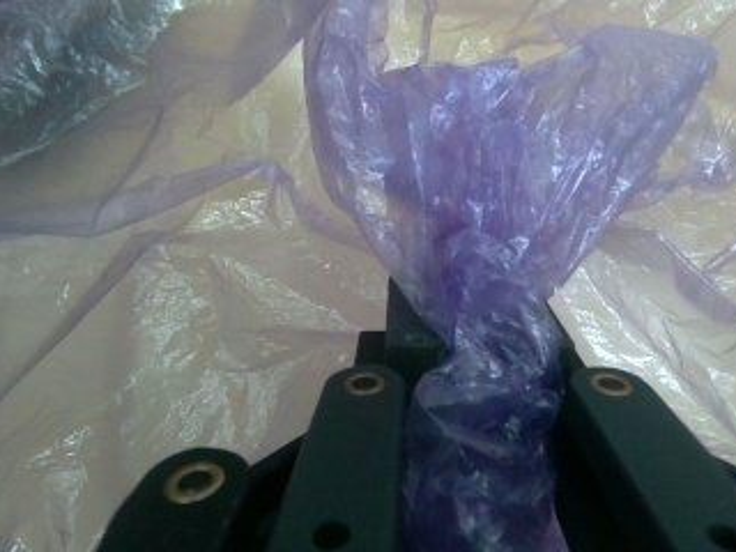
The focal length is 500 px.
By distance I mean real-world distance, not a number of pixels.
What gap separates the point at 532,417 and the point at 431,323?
24 mm

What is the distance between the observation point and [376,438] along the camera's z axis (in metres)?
0.063

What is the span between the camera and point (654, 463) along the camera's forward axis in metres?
0.055

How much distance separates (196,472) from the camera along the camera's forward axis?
0.062 m

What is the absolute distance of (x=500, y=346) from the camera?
83 millimetres

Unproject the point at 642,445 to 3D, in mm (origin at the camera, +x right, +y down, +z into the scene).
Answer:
(34, 21, 58)

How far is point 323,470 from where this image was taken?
58 mm

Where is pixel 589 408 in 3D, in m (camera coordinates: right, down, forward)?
(0.031, 0.018, 0.066)

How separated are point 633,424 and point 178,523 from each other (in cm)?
5.6

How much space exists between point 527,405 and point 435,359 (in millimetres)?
17

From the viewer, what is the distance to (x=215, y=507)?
0.056 metres

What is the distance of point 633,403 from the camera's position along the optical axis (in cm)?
6.7

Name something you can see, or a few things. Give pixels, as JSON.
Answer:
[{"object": "purple plastic bag", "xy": [486, 217]}]

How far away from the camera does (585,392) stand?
7.0 centimetres

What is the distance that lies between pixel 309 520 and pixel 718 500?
4.3 centimetres
